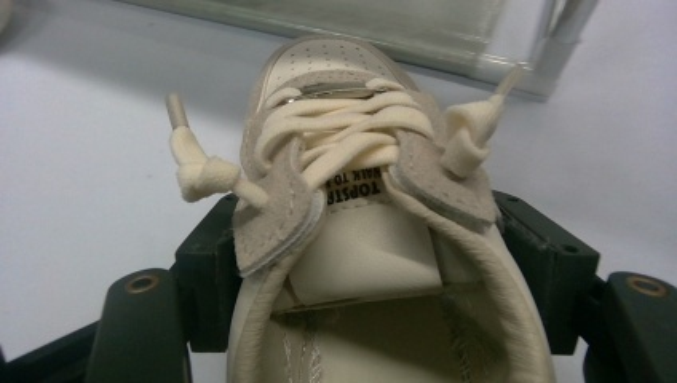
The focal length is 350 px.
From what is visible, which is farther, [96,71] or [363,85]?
[96,71]

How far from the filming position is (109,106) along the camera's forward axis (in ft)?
0.585

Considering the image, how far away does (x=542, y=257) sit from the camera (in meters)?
0.070

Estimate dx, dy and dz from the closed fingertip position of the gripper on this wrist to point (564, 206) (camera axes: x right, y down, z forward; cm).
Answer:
(7.5, -0.3, 1.5)

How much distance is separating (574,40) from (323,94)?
0.107 meters

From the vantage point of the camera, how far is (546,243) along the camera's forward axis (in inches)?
2.79

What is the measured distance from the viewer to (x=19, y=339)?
12.5 cm

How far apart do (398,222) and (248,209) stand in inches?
1.17

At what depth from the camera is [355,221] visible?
6.8 centimetres

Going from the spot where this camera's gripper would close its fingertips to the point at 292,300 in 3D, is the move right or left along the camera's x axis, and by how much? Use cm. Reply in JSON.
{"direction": "left", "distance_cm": 1.8}

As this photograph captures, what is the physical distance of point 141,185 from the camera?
15.2 centimetres

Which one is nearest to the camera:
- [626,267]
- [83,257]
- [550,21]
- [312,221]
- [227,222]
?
[312,221]

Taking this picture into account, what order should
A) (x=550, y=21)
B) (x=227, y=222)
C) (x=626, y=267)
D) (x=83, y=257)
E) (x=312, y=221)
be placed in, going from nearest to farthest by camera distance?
(x=312, y=221) → (x=227, y=222) → (x=626, y=267) → (x=83, y=257) → (x=550, y=21)

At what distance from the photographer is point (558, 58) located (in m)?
0.135

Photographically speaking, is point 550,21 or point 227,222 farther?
point 550,21

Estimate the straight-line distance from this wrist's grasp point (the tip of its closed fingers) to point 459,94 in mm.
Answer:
83

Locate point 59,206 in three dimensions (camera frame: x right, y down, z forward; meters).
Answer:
(-0.122, 0.006, 0.151)

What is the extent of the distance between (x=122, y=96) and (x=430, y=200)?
18.3 cm

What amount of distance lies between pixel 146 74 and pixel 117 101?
0.84 inches

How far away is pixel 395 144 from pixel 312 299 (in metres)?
0.035

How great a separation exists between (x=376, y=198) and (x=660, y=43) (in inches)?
7.16

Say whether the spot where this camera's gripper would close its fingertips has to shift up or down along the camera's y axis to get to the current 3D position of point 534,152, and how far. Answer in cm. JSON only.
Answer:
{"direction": "up", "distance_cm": 2.4}

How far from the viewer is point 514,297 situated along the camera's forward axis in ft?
0.209

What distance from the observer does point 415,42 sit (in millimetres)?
175

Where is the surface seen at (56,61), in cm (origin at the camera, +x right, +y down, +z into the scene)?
(-16.4, -7.7, 20.1)

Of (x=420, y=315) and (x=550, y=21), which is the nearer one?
(x=420, y=315)

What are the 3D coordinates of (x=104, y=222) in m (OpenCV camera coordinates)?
(-0.098, 0.013, 0.145)
